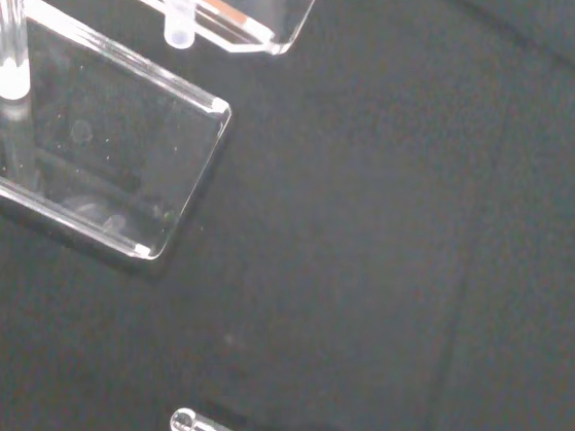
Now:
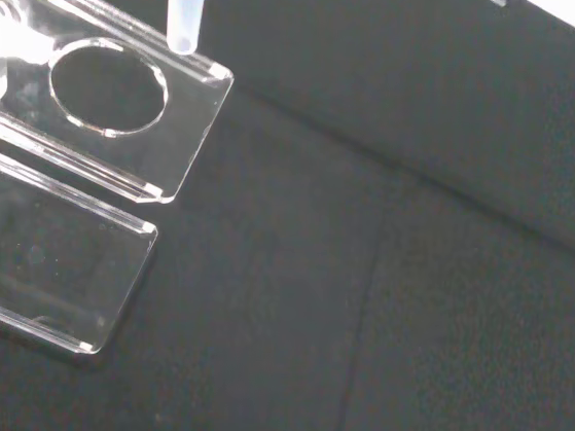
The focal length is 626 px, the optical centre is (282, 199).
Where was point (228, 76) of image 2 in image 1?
out of view
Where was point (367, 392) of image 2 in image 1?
[479, 323]
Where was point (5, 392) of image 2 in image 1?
[44, 299]
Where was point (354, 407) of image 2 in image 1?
[462, 341]
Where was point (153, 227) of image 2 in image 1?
[226, 106]
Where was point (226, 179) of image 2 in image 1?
[317, 49]
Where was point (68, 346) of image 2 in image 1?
[121, 248]
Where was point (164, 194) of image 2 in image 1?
[275, 39]
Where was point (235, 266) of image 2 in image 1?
[324, 161]
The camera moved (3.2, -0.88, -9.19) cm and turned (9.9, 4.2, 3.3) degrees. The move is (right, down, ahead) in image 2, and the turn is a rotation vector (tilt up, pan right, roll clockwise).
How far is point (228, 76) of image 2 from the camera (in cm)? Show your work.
In image 1: out of view, so can't triangulate
Depth: about 28.0 cm
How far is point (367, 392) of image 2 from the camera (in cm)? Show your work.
In image 1: (479, 323)
Lens distortion: small
With the camera's turn undone = (479, 323) rotated by (-9.9, -4.2, -3.3) degrees = (448, 426)
Shift in x = 448 - 367 = 81 px
Pixels from centre = 448 - 282 = 166 px
Depth = (focal length * move right - pixels from centre * move ahead) / shift = (626 * 3.2 - 166 * (-9.19)) / 81 = (2003.2 - (-1525.54)) / 81 = 3528.74 / 81 = 43.6 cm
